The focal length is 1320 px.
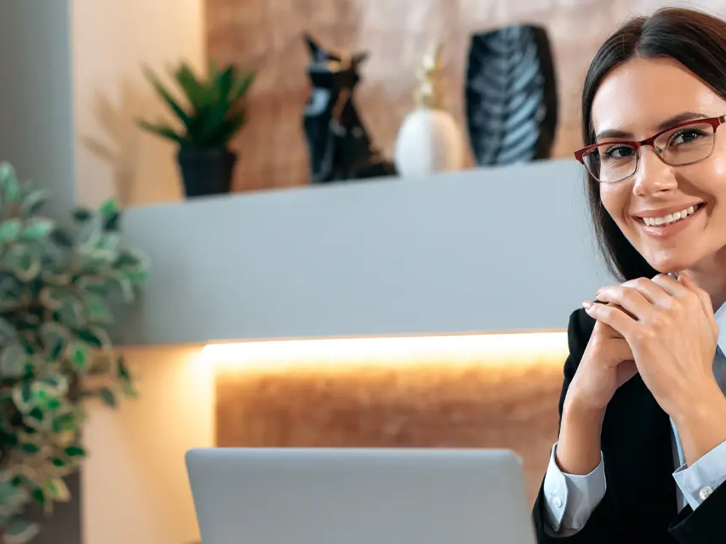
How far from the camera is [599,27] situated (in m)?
2.63

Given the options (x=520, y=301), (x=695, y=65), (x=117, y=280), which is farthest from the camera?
(x=117, y=280)

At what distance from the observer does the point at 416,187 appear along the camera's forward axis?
2.45 metres

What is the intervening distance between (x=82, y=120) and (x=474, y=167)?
33.7 inches

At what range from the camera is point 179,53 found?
10.5ft

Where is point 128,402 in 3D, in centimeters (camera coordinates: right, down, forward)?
(-52, 29, 301)

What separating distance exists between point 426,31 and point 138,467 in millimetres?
1174

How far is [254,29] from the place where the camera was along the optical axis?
320 cm

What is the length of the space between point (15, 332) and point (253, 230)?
49 centimetres

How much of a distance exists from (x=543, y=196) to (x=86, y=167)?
1.13 m

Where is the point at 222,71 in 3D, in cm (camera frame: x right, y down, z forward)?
(-33, -47, 315)

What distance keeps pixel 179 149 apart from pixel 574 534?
6.48 feet

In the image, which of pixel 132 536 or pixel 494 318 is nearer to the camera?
pixel 494 318

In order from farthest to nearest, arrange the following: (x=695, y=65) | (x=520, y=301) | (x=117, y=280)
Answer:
1. (x=117, y=280)
2. (x=520, y=301)
3. (x=695, y=65)

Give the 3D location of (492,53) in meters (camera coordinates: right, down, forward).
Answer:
(0.26, -0.44, 2.64)

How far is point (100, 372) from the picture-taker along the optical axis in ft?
9.30

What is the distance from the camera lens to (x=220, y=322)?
9.03 feet

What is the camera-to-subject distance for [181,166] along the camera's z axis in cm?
293

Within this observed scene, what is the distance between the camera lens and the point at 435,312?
2.43 meters

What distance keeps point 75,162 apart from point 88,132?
0.08 m

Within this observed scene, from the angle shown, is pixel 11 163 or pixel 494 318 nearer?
pixel 494 318

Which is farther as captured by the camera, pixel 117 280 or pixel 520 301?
pixel 117 280

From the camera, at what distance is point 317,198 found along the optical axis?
259cm
